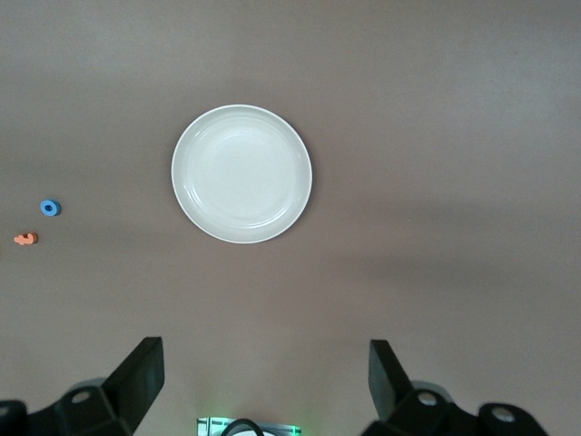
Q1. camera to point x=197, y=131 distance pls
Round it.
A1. Somewhere near 49 cm.

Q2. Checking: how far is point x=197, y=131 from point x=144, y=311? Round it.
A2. I get 32 cm.

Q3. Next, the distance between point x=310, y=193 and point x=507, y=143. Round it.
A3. They're about 29 cm apart.

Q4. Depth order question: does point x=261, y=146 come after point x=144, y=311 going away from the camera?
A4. no

